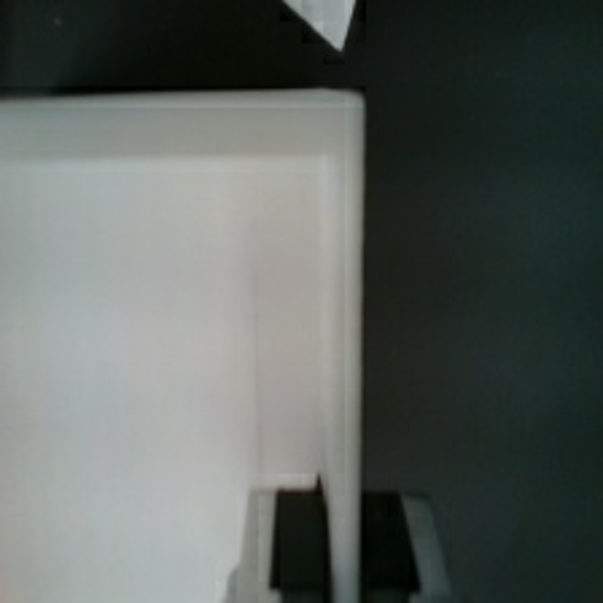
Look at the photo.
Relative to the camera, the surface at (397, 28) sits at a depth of 7 inches.
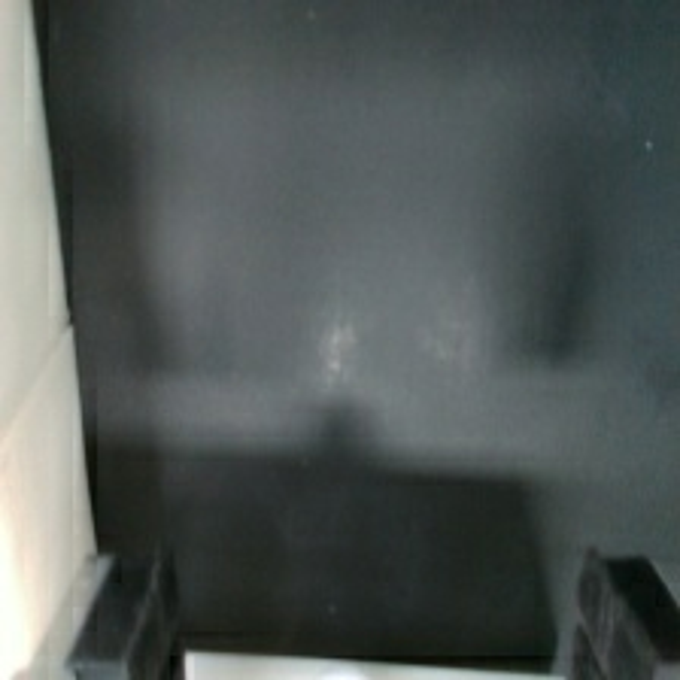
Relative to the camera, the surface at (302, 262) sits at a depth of 4 inches.
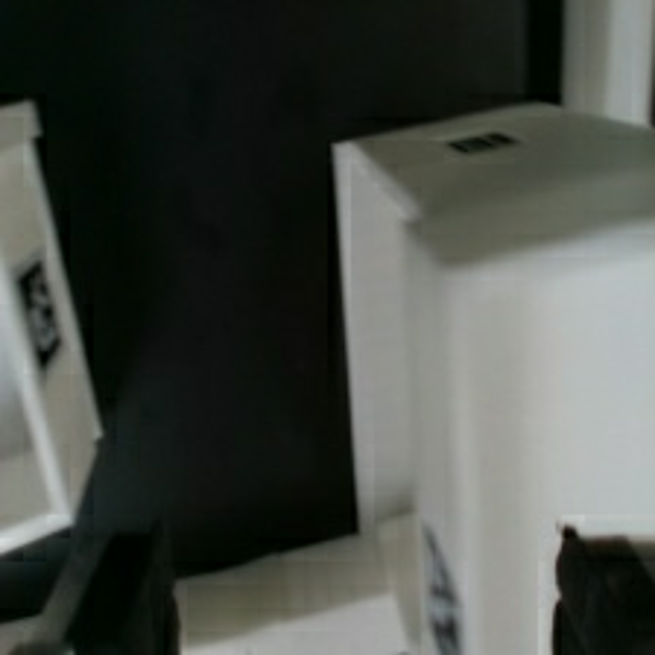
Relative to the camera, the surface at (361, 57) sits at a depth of 8 inches.
